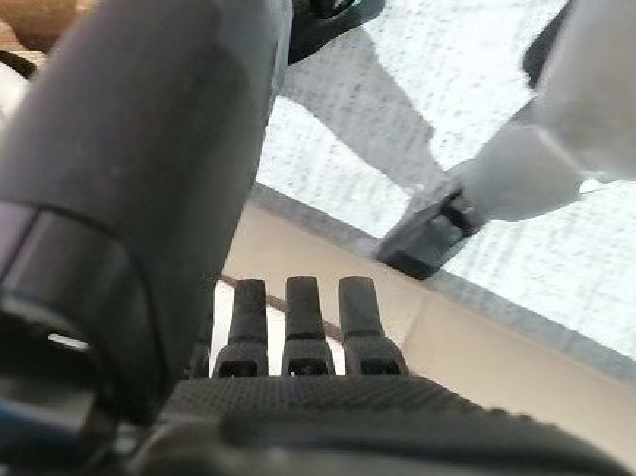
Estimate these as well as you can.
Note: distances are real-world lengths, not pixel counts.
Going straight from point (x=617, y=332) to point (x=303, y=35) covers 20 in.
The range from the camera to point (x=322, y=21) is 23 in.
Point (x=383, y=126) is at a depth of 24 in.
